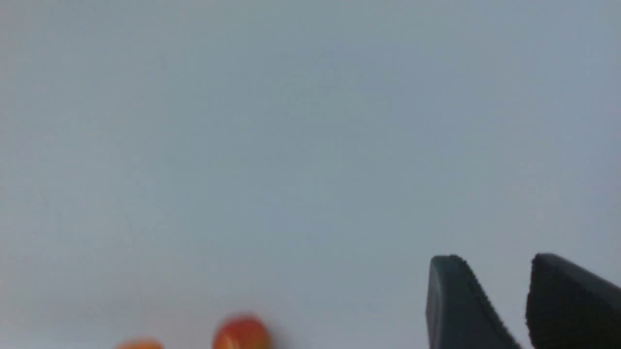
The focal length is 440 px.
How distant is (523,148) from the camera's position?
1.415ft

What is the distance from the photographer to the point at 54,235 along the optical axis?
0.481m

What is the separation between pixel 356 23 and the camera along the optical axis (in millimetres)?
417

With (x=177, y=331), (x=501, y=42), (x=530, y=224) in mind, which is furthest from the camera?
(x=177, y=331)

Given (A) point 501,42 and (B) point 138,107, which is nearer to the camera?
(A) point 501,42

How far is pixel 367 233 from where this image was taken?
1.505 feet

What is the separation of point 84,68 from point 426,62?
0.337m

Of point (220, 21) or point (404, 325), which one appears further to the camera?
point (404, 325)

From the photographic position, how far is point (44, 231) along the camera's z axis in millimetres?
481

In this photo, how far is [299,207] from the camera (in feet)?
1.502

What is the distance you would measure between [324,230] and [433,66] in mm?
196

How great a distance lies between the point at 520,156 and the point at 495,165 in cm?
2.5

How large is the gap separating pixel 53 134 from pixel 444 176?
0.404 m

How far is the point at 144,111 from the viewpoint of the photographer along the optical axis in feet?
1.467

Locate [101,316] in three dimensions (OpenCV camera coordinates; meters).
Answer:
(-0.246, 0.151, 0.497)

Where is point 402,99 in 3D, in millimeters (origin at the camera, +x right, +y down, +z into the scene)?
(81, -81, 430)

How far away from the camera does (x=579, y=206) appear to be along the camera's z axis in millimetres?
439

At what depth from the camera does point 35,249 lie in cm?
48.6

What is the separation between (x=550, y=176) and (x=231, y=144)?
0.319 meters

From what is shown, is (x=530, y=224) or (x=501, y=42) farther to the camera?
(x=530, y=224)

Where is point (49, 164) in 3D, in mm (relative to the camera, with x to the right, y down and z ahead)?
(-284, -19, 465)

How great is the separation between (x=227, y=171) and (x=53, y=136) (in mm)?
184

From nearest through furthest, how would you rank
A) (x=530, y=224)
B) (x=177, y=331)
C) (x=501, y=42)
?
(x=501, y=42) → (x=530, y=224) → (x=177, y=331)
